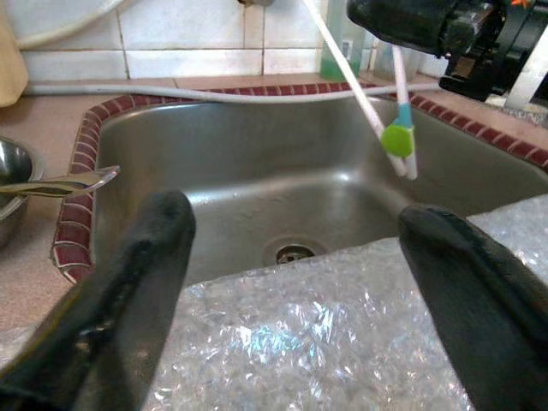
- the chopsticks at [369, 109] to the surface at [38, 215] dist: 259 millimetres
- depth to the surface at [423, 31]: 172 millimetres
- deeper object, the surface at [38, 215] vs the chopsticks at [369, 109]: the chopsticks at [369, 109]
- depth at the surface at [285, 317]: 116 millimetres
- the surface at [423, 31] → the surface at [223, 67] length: 372 millimetres
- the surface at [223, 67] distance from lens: 493 millimetres
